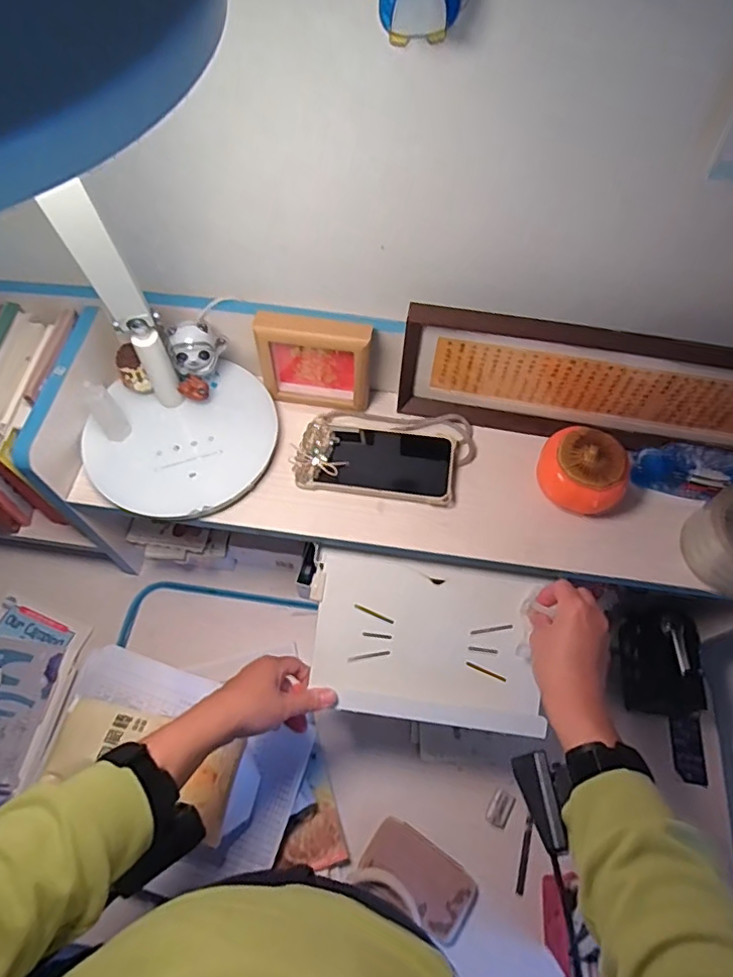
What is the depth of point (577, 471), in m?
0.554
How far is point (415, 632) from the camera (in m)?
0.571
